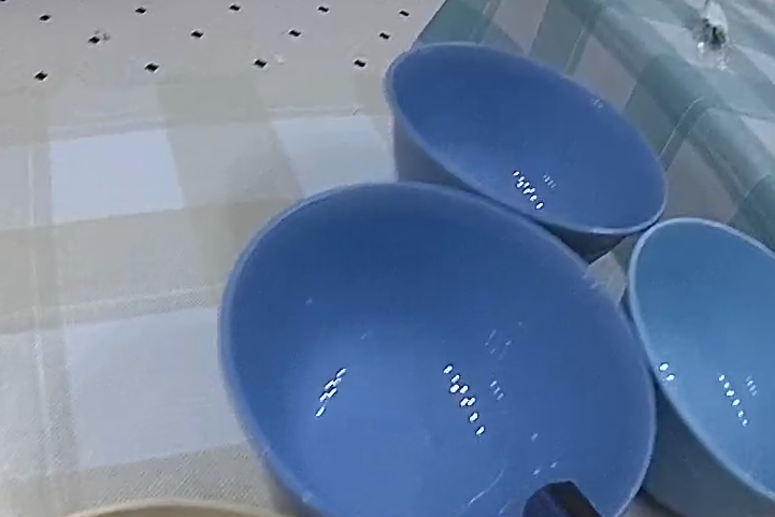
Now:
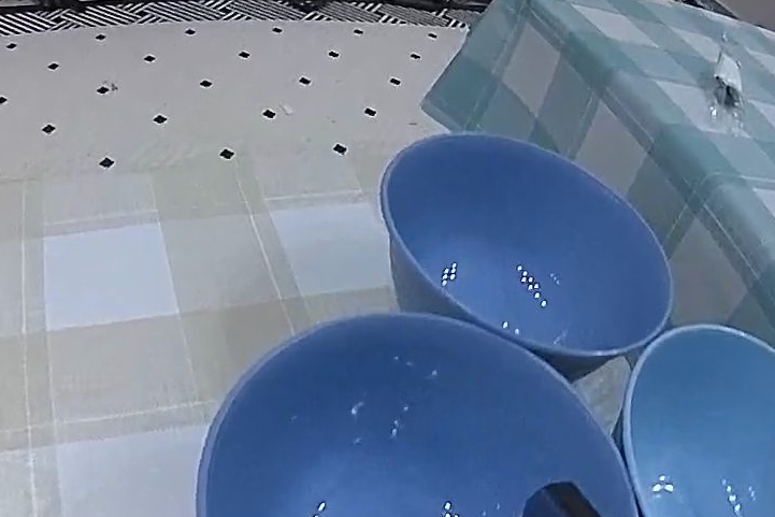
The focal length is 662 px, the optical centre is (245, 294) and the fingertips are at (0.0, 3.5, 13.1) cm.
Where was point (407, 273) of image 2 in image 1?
[411, 153]
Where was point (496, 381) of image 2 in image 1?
[502, 250]
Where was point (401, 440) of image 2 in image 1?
[411, 310]
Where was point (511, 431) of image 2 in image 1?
[518, 302]
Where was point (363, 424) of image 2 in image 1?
[373, 292]
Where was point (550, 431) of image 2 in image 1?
[558, 305]
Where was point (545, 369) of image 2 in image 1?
[551, 243]
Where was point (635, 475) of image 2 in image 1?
[646, 345]
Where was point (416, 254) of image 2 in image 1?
[420, 134]
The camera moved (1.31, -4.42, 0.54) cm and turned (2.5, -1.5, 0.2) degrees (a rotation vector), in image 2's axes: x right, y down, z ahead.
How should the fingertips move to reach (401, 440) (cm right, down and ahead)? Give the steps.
Match in image 1: (411, 310)
Lens distortion: small
With the camera's turn undone = (411, 310) rotated by (-2.5, 1.5, -0.2) degrees = (430, 339)
Disparity in y = 339 - 440 = -101 px
Pixels from centre = 339 - 294 = 45 px
Depth = (focal length * move down - pixels from centre * move ahead) / disparity = (662 * (-4.42) - 45 * 0.54) / (-101) = (-2926.04 - 24.3) / (-101) = -2950.34 / (-101) = 29.2 cm
Right of the camera: about 7.2 cm
Down from the camera: about 6.7 cm
From the fingertips = (right, down, depth) - fingertips = (7.2, 6.7, 29.2) - (0.0, 3.5, 13.1) = (7.2, 3.2, 16.1) cm
Would closing now pinch that exact spot? no
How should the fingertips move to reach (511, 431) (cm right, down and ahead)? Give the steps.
Match in image 1: (518, 302)
Lens distortion: too large to triangulate
Depth by eye: about 26.5 cm
Right of the camera: about 11.5 cm
Down from the camera: about 5.9 cm
From the fingertips = (right, down, depth) - fingertips = (11.5, 5.9, 26.5) - (0.0, 3.5, 13.1) = (11.5, 2.4, 13.4) cm
Would closing now pinch that exact spot? no
